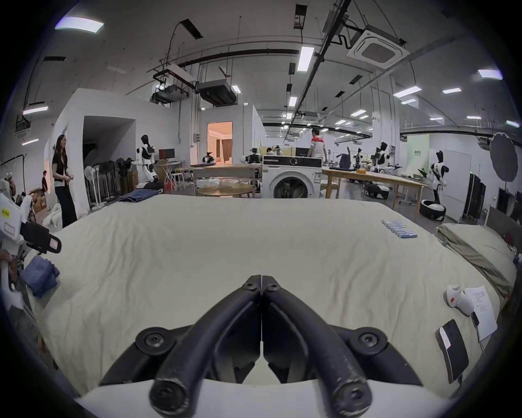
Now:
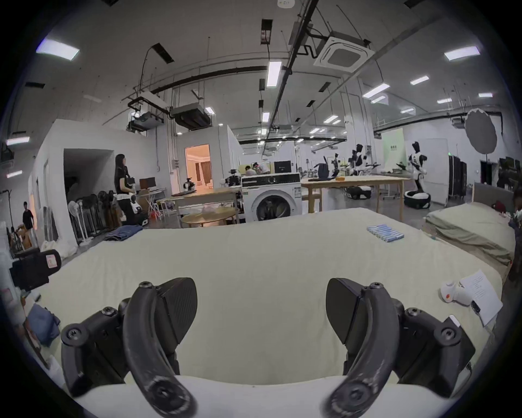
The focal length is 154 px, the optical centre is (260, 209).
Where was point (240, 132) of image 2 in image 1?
[265, 114]
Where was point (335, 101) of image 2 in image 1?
[365, 95]
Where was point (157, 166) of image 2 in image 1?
[178, 138]
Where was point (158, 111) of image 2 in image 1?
[183, 85]
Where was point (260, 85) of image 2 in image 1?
[290, 69]
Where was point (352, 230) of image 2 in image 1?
[368, 220]
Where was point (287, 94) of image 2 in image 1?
[316, 81]
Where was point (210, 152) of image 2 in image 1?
[233, 130]
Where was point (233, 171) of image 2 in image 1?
[254, 150]
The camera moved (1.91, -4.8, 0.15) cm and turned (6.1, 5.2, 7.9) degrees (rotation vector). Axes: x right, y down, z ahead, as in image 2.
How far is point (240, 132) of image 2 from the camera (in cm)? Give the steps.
In image 1: (265, 114)
Lens distortion: too large to triangulate
Depth by eye ≈ 819.1 cm
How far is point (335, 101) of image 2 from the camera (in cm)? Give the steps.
In image 1: (365, 95)
Lens distortion: too large to triangulate
Depth by eye ≈ 589.3 cm
